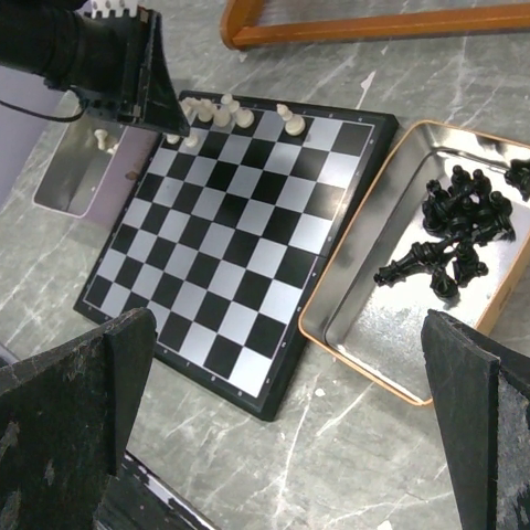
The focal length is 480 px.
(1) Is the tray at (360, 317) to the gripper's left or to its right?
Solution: Right, judging by the image.
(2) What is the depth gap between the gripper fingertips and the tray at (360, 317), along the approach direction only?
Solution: The tray at (360, 317) is 14 cm ahead.
